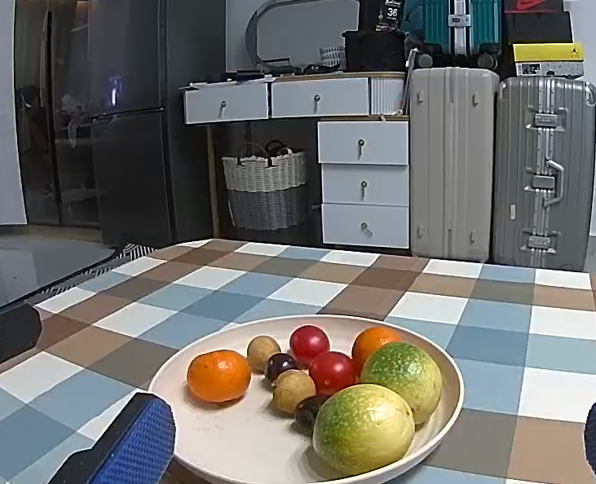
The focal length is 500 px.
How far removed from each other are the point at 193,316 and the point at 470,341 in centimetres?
29.1

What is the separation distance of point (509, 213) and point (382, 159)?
53.2 cm

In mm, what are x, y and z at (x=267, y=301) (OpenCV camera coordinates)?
(-34, 66, 557)

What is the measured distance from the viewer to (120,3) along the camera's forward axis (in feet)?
7.317

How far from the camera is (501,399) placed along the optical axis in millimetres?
322

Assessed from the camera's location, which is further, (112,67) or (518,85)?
(112,67)

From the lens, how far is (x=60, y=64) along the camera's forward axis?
9.007ft

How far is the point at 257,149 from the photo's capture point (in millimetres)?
2325

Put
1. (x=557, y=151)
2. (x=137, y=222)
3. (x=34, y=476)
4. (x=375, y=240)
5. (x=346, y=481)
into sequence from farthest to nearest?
(x=137, y=222) > (x=375, y=240) > (x=557, y=151) > (x=34, y=476) > (x=346, y=481)

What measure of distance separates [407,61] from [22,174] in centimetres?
266.8

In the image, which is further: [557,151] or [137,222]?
[137,222]

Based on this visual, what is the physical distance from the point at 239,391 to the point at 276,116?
182.1 cm

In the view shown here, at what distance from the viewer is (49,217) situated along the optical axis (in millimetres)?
3091

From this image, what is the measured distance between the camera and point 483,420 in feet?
0.991

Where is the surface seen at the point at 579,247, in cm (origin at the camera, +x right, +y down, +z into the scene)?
(101.5, 1.3, 161.3)

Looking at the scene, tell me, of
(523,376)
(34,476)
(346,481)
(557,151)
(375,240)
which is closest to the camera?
(346,481)

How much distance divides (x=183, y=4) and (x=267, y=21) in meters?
0.447

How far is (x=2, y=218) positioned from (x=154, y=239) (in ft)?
5.364

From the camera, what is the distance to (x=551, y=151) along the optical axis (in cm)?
157.0

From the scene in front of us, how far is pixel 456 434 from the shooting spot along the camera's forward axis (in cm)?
29.2

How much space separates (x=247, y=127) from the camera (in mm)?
2303

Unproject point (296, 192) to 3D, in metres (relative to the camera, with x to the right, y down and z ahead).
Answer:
(-0.009, -0.216, 2.204)

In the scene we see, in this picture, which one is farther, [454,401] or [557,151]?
[557,151]
